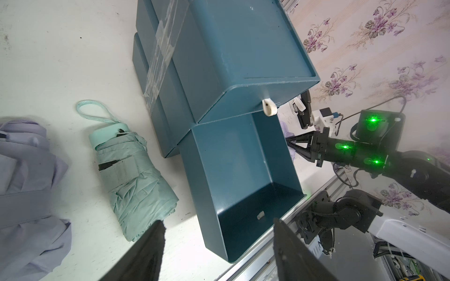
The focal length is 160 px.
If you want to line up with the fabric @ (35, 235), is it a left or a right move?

left

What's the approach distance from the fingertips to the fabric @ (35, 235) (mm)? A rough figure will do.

42

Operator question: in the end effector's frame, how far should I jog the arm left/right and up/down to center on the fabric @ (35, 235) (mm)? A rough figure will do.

left: 196, down: 71

